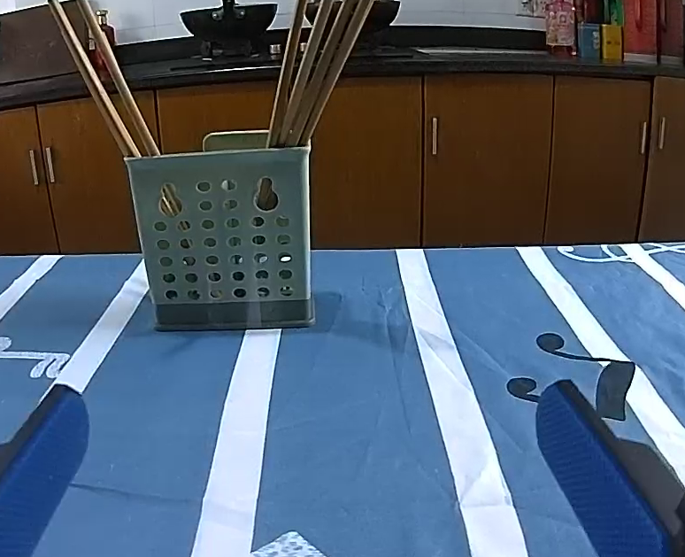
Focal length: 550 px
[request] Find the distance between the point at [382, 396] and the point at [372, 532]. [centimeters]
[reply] I get 11.4 centimeters.
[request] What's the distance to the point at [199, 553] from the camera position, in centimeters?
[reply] About 23.2 centimeters.
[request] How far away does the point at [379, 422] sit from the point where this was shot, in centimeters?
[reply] It's roughly 32.5 centimeters from the lens.
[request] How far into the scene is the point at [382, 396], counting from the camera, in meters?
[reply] Around 0.350 meters.
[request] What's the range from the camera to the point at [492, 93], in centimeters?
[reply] About 149.3 centimeters.
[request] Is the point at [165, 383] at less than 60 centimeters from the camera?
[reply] yes
